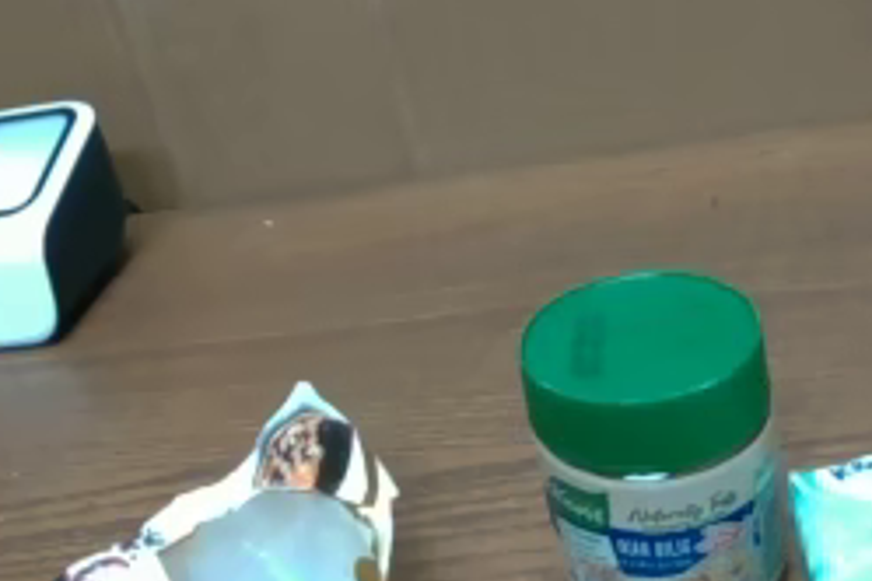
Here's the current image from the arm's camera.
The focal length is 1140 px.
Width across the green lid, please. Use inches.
2.5 in
